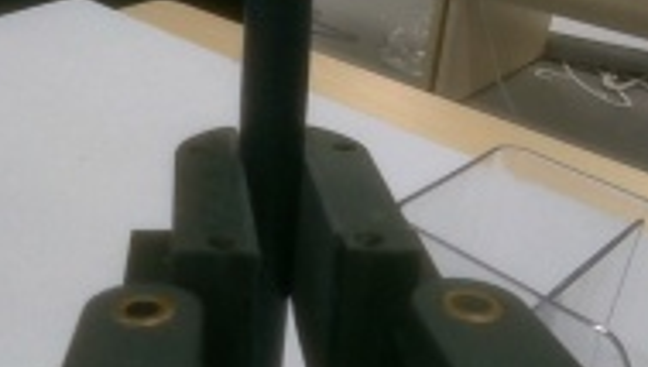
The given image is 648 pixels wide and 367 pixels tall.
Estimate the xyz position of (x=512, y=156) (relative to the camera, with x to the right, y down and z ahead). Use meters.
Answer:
(0.055, -0.009, 0.237)

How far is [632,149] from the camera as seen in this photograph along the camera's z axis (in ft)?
5.882

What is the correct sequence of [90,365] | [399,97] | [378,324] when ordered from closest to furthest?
[90,365], [378,324], [399,97]

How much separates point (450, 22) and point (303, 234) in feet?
5.417

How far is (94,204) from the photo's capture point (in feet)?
1.193

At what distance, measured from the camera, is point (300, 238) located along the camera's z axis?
0.099 m

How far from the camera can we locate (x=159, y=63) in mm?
509

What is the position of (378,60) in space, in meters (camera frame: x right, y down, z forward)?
(0.138, -0.331, 2.027)

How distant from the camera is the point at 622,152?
177.9cm

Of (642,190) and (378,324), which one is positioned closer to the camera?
(378,324)

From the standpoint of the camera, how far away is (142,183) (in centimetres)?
38.4

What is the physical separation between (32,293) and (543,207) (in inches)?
8.02

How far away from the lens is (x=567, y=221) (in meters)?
0.234

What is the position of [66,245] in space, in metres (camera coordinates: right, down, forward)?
(-0.119, 0.029, 0.334)

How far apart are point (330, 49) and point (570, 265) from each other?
189.5cm

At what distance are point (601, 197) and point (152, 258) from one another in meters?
0.172

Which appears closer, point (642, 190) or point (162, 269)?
point (162, 269)

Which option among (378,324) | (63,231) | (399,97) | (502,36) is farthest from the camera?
(502,36)

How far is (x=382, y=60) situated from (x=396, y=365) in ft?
6.502

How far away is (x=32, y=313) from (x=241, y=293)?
0.248 metres

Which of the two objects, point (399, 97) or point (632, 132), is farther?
point (632, 132)

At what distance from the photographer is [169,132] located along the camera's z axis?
1.417 ft

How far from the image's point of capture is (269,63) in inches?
3.64
